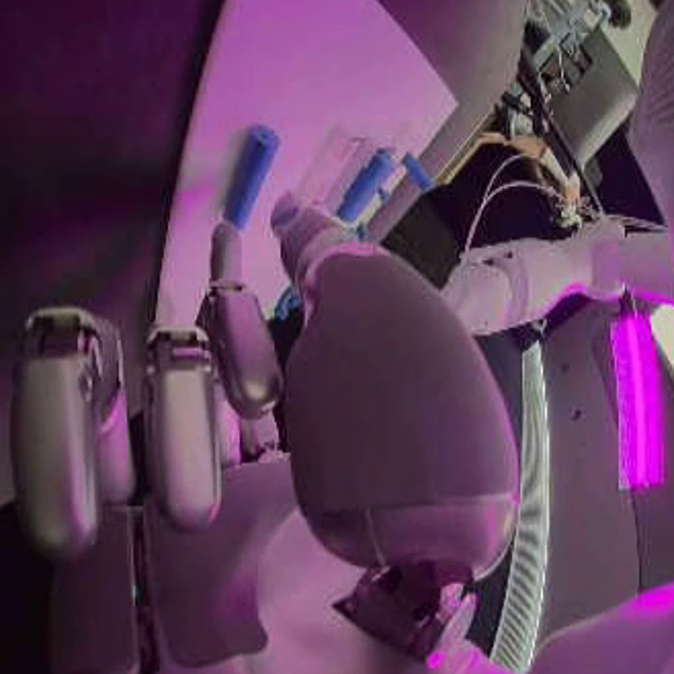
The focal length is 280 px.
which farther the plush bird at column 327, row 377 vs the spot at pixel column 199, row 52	not found
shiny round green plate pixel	not in frame
